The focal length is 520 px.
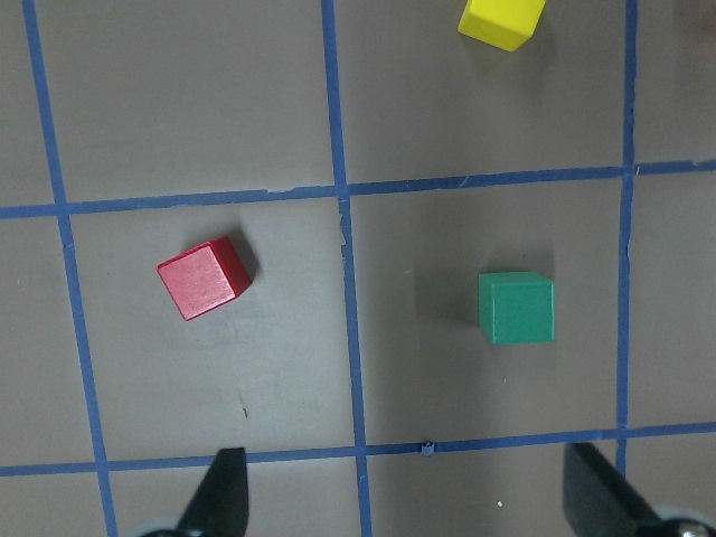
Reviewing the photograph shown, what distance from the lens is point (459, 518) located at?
0.491 metres

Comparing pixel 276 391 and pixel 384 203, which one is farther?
pixel 276 391

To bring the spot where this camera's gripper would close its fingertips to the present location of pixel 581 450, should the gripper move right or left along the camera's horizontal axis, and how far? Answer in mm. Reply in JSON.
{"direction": "right", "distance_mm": 45}

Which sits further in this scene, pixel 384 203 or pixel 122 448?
pixel 122 448

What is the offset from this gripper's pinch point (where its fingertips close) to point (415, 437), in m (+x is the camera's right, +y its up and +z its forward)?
(0.038, -0.097, 0.317)

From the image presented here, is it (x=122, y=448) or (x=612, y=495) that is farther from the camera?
(x=122, y=448)

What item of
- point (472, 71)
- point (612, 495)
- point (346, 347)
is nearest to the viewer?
point (612, 495)

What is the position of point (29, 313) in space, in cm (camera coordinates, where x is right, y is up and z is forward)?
(-29.2, -3.8, 45.7)

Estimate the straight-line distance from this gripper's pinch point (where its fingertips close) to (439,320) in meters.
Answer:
0.304

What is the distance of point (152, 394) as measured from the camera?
0.470m

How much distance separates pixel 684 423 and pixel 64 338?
0.567 m

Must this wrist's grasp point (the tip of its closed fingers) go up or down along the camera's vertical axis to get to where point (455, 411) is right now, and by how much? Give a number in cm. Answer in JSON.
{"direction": "down", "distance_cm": 7.1}

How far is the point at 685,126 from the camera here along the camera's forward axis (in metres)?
0.432

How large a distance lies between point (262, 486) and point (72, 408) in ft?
0.615

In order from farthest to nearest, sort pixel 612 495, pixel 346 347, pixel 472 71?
pixel 346 347 → pixel 472 71 → pixel 612 495

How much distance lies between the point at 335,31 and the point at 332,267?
0.193m

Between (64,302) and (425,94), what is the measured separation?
36.0cm

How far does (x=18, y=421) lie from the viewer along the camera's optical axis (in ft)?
1.554

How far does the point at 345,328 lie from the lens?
0.460 meters

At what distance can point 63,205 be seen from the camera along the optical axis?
0.441 metres

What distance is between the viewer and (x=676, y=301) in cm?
45.7

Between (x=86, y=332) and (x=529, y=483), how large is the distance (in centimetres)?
42.7

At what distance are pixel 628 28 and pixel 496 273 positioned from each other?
22.4 cm

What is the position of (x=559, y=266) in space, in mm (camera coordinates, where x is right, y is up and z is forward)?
(173, 3, 451)

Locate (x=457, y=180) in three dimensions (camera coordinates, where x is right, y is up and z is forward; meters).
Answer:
(0.081, 0.076, 0.439)

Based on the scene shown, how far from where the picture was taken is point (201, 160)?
17.15 inches

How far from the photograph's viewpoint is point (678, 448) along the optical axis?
1.575ft
